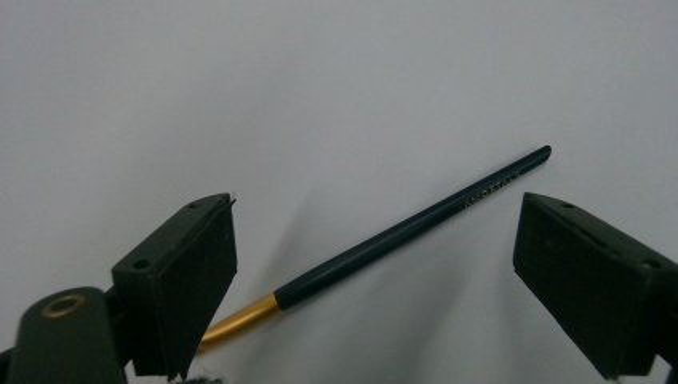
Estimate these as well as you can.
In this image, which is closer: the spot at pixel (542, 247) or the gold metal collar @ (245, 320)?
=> the spot at pixel (542, 247)
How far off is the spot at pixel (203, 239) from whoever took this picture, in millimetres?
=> 78 mm
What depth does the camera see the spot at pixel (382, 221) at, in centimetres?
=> 12.6 cm
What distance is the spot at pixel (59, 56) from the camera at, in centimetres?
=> 16.7 cm
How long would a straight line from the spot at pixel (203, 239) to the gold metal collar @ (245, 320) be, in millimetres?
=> 54 mm
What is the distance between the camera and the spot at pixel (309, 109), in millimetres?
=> 143 mm
